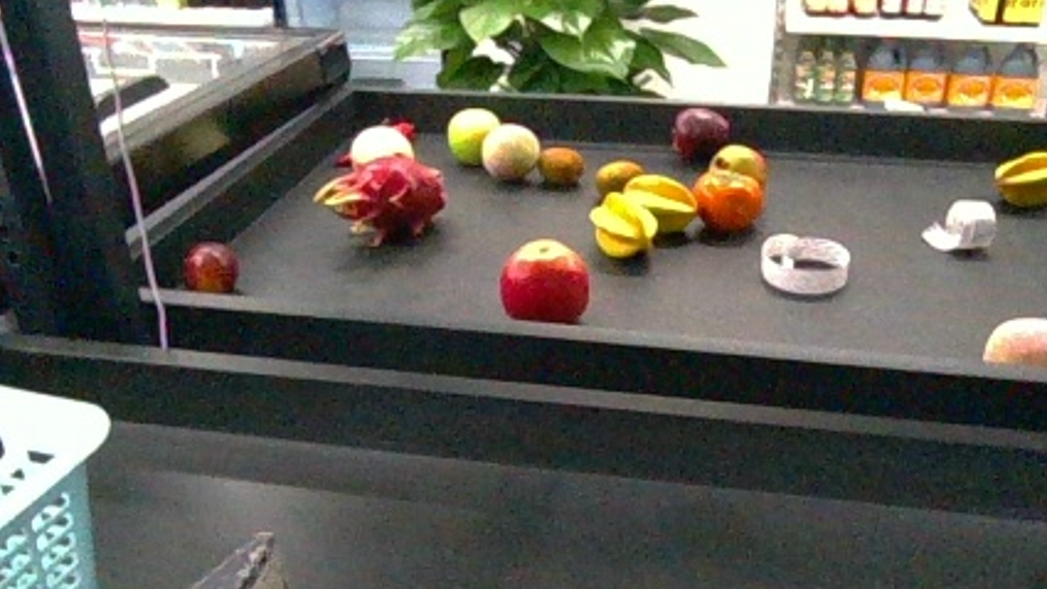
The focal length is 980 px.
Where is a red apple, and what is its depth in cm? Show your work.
Location: (543, 274)
Edges: (501, 280), (587, 280)
Size in pixels = 587 − 501 = 86 px
True size ≈ 9.0 cm
Depth = focal length × true size ÷ size in pixels = 980 × 9.0 ÷ 86 = 102.6 cm
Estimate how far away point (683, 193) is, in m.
1.210
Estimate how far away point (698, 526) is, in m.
0.775
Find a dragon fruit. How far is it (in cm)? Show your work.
Location: (388, 195)
Edges: (354, 232), (413, 158)
Size in pixels = √((413 − 354)² + (232 − 158)²) = 95 px
True size ≈ 11.6 cm
Depth = focal length × true size ÷ size in pixels = 980 × 11.6 ÷ 95 = 119.7 cm
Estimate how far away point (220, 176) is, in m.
1.245
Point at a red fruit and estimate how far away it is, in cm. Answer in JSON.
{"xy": [700, 134], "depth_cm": 140.5}
